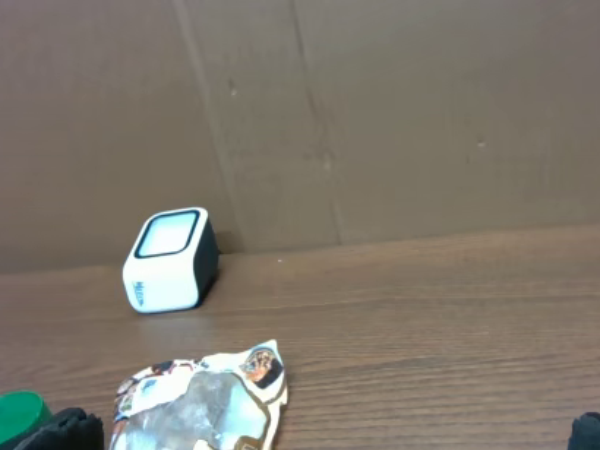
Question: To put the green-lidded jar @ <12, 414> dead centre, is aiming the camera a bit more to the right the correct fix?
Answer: no

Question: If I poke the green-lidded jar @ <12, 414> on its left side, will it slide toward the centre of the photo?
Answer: yes

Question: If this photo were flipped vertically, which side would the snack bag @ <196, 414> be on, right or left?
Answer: left

